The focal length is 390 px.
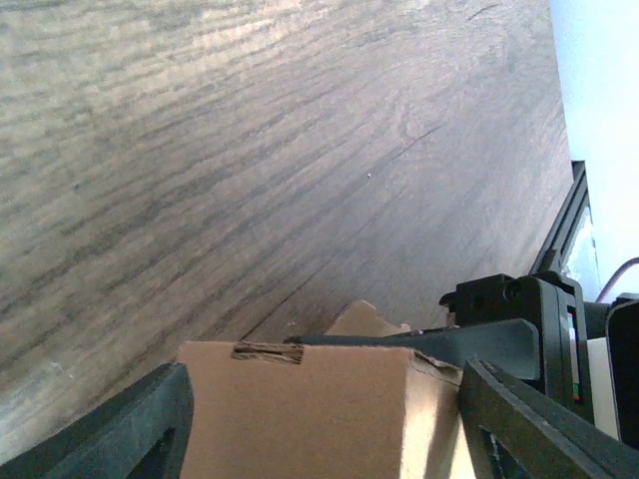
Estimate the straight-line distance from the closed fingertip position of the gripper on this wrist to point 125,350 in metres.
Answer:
0.070

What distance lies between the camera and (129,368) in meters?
0.125

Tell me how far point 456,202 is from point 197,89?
206 mm

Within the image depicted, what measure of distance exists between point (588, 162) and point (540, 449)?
0.636 m

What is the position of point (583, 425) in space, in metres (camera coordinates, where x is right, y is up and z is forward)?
(0.041, -0.029, 0.060)

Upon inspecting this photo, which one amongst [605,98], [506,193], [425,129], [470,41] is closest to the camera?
[425,129]

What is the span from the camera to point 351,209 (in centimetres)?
20.3

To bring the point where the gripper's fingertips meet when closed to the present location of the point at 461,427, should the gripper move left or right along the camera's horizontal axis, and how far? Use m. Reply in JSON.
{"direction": "right", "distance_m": 0.033}

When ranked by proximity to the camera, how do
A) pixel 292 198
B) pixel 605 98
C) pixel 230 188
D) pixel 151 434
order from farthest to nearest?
pixel 605 98 → pixel 292 198 → pixel 230 188 → pixel 151 434

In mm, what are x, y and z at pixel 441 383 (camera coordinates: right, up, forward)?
(27, -32, 88)

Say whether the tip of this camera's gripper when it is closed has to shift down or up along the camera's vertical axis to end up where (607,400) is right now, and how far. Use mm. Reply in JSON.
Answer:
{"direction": "down", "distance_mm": 19}

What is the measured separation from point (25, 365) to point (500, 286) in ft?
0.527

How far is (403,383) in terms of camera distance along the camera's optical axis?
0.257 feet

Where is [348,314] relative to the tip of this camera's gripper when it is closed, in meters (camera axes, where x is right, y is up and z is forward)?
(0.012, -0.002, 0.106)

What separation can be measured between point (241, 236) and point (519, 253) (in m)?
0.320

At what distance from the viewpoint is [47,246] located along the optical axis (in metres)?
0.109

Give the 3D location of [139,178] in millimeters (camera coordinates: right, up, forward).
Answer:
(-60, 21, 127)

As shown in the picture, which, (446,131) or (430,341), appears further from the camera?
(446,131)

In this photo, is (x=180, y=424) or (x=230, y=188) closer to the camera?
(x=180, y=424)

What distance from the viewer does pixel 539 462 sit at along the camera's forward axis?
62 millimetres

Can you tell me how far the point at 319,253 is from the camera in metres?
0.186

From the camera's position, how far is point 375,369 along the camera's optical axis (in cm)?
8.2

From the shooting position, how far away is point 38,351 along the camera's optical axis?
0.108 meters

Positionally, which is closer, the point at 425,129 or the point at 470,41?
the point at 425,129

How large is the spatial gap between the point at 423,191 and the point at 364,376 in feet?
0.624

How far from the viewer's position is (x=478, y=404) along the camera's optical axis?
0.084 meters
